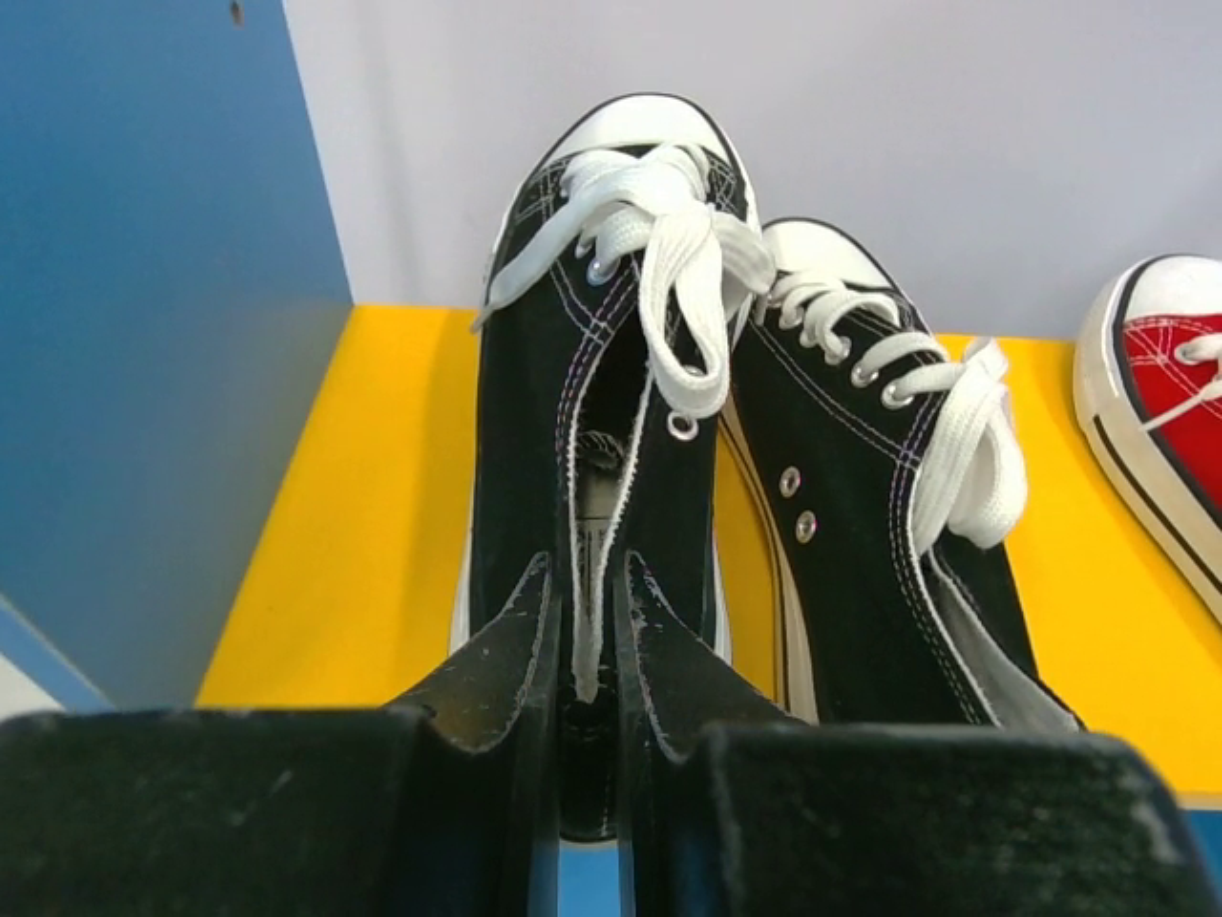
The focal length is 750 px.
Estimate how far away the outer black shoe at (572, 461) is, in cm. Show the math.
Physical span ≈ 5.2 cm
Endpoints: (477, 450), (710, 478)
Span in the image = √((710 - 477)² + (478 - 450)²) = 235 px
Distance from the camera = focal length × physical span / span in the image = 750 × 5.2 / 235 = 16.6 cm
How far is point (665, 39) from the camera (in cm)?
35.1
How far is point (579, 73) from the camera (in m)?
0.36
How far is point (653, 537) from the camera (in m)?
0.14
